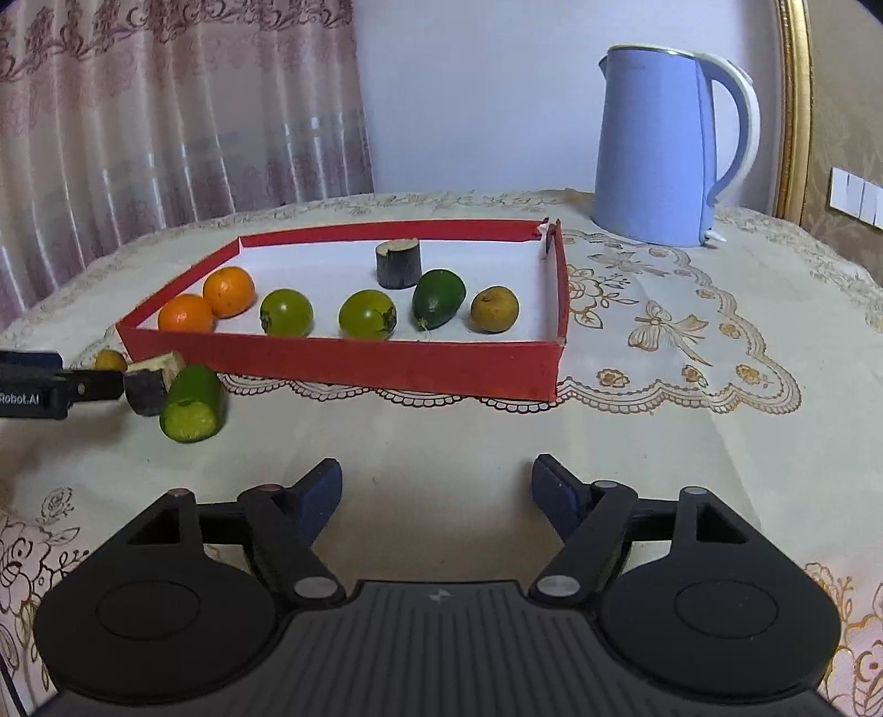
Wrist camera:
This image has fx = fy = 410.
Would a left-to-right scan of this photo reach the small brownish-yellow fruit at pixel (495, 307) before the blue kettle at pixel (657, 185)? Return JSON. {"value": "yes"}
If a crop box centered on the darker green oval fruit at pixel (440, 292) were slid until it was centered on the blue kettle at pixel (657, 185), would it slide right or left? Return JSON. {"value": "right"}
